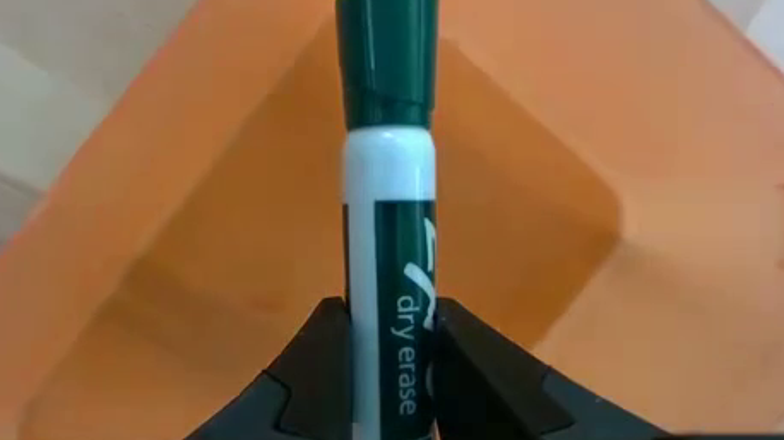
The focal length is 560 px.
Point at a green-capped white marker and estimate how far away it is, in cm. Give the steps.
Pixel: (389, 7)
Edge pixels: (346, 254), (435, 254)
Apparent size = 435 - 346 = 89 px
Real size ≈ 1.5 cm
Distance = focal length · real size / apparent size = 560 · 1.5 / 89 = 9.4 cm
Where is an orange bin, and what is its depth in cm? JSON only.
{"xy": [666, 213], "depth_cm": 16.7}
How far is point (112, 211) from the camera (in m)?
0.150
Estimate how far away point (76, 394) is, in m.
0.154
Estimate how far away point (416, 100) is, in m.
0.093
